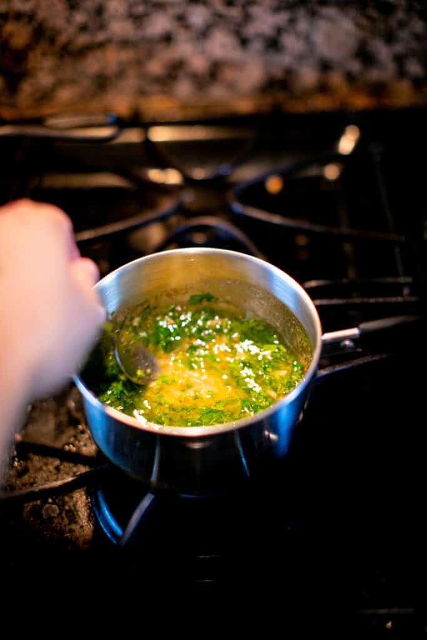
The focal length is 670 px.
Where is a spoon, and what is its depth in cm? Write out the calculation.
Pixel: (134, 357)
Edges: (107, 314), (152, 380)
Size in pixels = √((152 − 107)² + (380 − 314)²) = 80 px
Real size ≈ 6.5 cm
Depth = focal length × real size ÷ size in pixels = 670 × 6.5 ÷ 80 = 54.4 cm
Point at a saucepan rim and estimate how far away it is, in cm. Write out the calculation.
Pixel: (222, 425)
Edges: (100, 410), (313, 302)
Size in pixels = √((313 − 100)² + (410 − 302)²) = 239 px
Real size ≈ 15.8 cm
Depth = focal length × real size ÷ size in pixels = 670 × 15.8 ÷ 239 = 44.3 cm
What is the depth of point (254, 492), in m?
0.531
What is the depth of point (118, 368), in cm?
54.6
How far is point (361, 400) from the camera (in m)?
0.593
